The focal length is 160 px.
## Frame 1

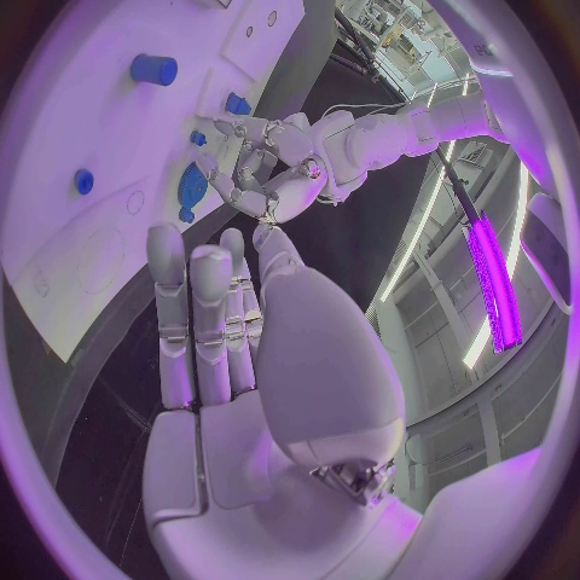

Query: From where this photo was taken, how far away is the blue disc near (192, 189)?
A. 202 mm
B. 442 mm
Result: A
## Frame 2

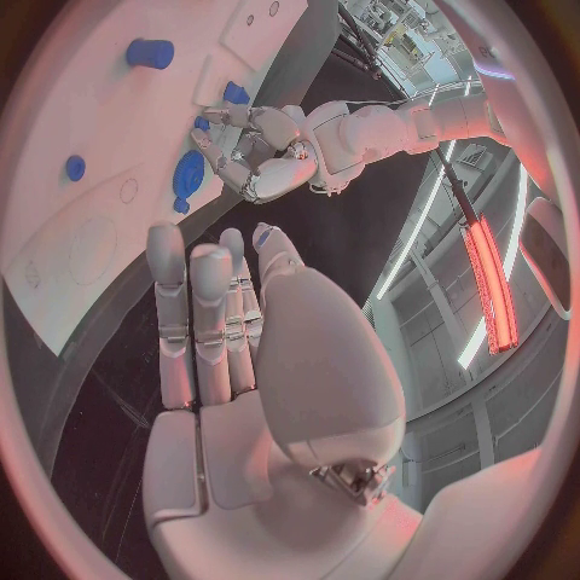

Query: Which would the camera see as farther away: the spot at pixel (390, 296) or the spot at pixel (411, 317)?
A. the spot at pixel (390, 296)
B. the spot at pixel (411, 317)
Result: A
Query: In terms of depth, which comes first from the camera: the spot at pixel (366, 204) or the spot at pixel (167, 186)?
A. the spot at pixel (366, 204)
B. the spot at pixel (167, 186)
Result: B
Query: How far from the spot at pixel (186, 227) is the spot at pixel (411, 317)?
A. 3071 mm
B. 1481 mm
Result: A
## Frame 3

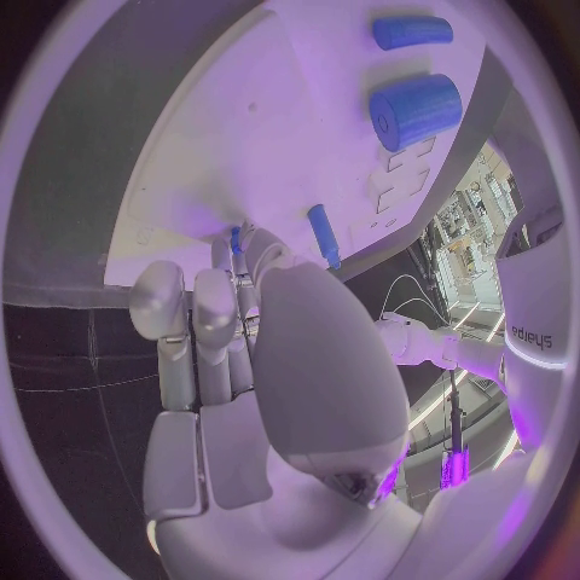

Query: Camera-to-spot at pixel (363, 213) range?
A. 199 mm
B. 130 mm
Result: A
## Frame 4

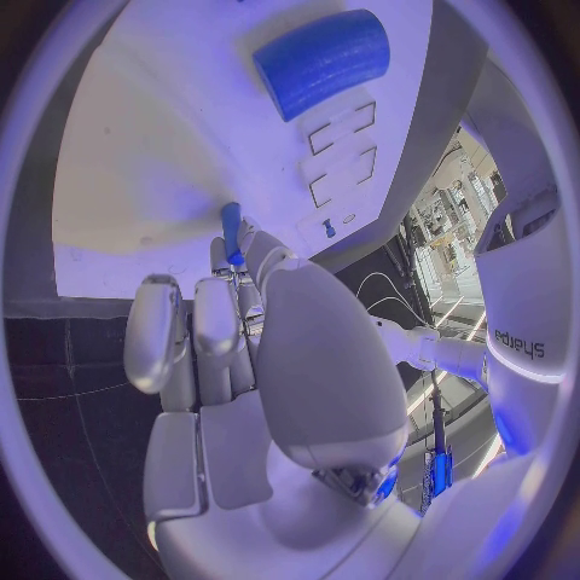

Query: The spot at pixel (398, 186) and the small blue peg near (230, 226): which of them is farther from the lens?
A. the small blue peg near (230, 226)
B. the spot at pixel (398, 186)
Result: B
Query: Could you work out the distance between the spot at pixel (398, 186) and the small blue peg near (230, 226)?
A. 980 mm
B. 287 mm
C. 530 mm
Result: B
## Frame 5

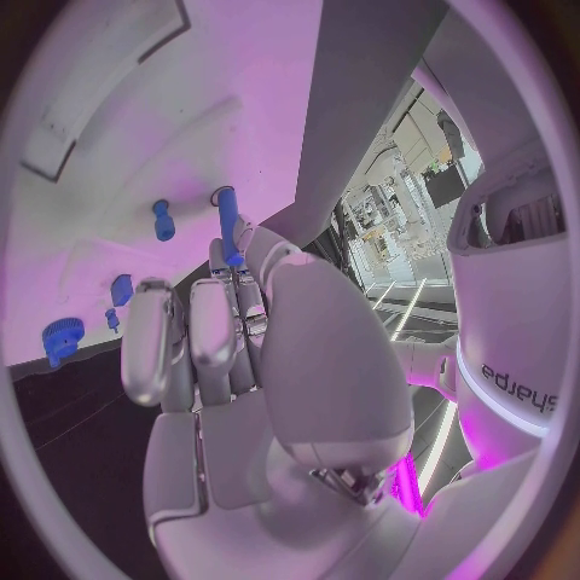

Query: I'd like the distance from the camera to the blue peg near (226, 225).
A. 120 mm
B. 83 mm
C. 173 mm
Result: A
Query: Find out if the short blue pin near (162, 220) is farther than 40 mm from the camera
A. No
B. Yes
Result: B
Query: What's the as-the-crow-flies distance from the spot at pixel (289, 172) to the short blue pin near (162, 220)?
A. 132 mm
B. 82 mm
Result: A
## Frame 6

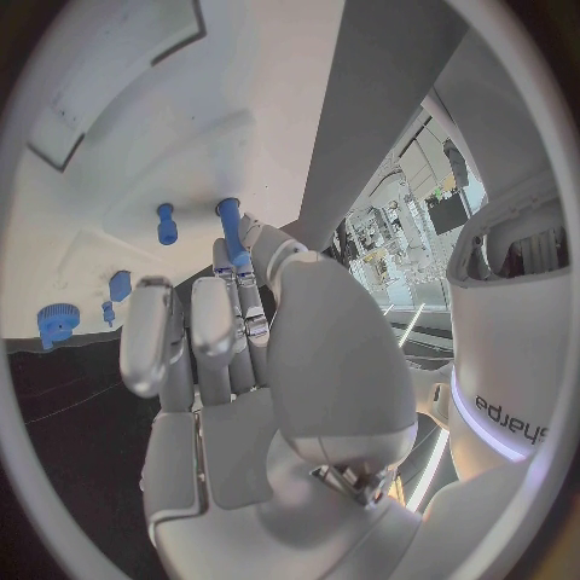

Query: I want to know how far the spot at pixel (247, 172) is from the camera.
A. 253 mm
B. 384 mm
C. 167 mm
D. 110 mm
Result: D
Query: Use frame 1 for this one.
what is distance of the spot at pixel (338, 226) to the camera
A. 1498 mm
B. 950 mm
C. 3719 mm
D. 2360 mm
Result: B
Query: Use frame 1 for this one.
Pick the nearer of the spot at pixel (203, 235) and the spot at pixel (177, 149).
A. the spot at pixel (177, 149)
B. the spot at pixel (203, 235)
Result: A
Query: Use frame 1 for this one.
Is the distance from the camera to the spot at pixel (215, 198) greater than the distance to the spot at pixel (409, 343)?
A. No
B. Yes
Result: A
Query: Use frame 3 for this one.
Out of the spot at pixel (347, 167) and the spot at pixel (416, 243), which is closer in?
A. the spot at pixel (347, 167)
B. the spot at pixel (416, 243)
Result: A
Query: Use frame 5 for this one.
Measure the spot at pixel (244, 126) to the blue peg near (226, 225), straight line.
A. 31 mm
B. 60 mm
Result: B
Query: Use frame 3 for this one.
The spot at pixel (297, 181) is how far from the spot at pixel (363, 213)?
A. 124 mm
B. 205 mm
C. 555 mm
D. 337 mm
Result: A
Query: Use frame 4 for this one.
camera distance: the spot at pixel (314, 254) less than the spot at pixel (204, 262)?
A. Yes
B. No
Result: B
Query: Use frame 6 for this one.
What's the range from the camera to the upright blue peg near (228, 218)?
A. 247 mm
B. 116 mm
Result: B
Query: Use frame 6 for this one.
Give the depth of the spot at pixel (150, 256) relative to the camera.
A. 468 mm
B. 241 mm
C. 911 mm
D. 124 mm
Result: D
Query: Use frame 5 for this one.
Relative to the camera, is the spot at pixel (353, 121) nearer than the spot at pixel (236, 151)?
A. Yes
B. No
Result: B
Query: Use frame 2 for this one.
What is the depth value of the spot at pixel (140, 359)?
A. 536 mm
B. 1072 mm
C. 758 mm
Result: A
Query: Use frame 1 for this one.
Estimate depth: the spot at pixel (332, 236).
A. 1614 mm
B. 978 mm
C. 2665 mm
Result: B
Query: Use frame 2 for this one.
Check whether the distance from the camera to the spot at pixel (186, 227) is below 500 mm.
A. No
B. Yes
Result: B
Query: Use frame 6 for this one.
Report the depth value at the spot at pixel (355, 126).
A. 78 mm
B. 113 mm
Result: B
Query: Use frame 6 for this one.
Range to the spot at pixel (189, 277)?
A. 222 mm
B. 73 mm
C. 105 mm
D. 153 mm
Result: A
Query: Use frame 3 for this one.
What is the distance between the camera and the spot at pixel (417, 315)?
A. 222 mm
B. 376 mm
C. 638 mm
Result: C
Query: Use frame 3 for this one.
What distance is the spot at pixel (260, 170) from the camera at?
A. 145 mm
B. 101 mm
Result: B
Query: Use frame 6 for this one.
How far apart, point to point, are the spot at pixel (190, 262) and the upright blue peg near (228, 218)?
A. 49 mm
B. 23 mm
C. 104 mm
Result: C
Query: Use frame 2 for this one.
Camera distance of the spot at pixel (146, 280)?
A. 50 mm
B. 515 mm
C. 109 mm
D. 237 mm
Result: D
